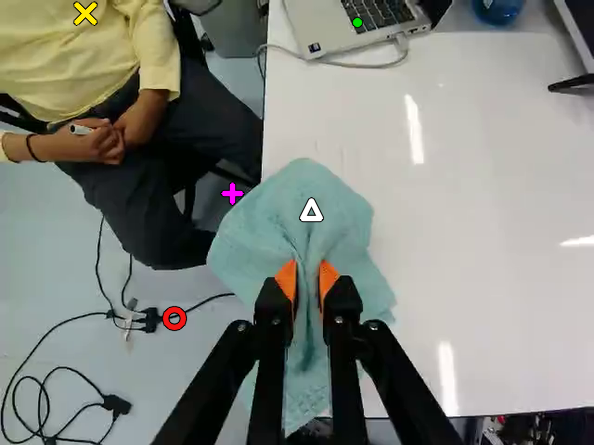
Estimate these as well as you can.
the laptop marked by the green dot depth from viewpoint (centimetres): 37
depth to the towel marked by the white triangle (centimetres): 20
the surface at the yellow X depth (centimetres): 43
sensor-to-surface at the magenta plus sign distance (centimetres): 119
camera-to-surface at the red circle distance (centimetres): 104
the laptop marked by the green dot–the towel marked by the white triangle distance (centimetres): 38
